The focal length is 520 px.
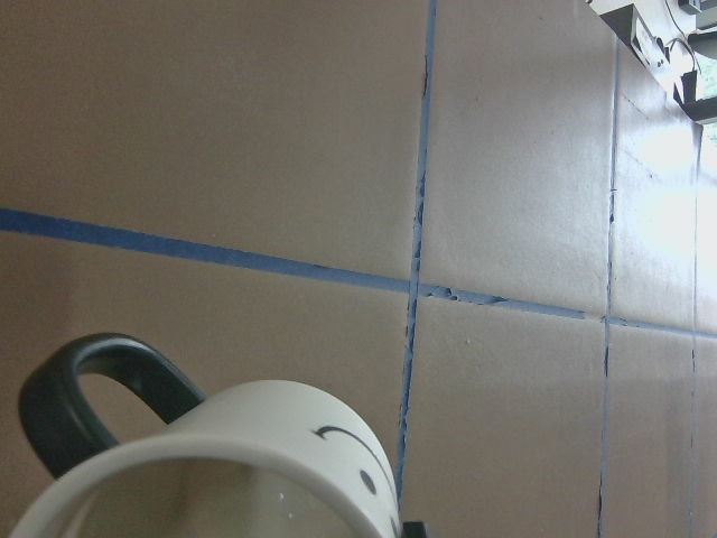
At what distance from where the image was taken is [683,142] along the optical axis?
92.9 cm

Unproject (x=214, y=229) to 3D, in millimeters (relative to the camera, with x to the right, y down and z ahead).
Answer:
(-85, -25, 307)

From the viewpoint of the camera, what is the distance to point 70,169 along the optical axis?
25.5 centimetres

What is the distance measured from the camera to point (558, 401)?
1.948ft

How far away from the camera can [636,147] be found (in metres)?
0.772

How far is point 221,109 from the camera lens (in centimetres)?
31.1

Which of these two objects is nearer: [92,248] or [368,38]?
[92,248]

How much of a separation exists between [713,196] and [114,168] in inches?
45.77

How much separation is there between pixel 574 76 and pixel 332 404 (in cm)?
60.4

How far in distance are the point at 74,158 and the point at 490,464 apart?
43.4 centimetres

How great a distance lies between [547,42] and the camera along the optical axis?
23.14 inches

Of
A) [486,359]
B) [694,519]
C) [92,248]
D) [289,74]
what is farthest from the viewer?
[694,519]

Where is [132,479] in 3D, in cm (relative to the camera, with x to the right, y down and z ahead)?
(-6.1, 5.7, 14.1)

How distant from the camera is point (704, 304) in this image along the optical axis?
1003 millimetres

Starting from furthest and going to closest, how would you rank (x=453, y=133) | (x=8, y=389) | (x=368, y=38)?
(x=453, y=133) > (x=368, y=38) > (x=8, y=389)

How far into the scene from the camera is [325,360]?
364 millimetres

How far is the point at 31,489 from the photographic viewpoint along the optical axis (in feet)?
0.792

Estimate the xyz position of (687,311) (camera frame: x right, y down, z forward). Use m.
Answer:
(0.587, 0.071, 0.925)

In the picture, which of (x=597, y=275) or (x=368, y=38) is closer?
(x=368, y=38)

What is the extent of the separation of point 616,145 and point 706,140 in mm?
465

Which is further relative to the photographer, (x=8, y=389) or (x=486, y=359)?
(x=486, y=359)

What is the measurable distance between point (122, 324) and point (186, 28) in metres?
0.170

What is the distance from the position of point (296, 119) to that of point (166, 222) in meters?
0.116
